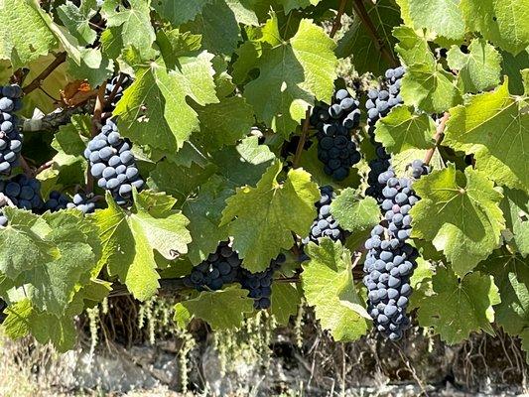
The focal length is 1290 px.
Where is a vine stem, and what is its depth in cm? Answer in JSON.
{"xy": [95, 127], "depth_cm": 148.6}
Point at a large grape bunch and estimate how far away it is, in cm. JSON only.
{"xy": [393, 255], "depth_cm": 149.2}
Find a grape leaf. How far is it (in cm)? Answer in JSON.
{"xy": [293, 77], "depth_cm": 146.3}
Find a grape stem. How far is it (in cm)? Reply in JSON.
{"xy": [302, 139], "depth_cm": 156.1}
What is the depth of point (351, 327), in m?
1.515
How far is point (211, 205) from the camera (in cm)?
145.1
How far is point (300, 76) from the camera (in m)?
1.461
